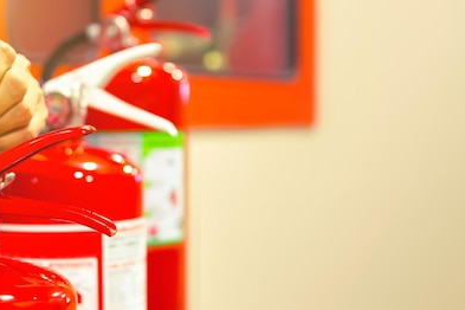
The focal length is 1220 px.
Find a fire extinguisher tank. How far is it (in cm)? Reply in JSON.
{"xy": [81, 179], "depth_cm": 99.4}
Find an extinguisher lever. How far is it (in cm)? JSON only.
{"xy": [5, 165], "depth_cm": 83.8}
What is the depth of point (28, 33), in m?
1.36
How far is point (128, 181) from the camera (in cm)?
102.3
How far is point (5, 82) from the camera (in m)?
0.88
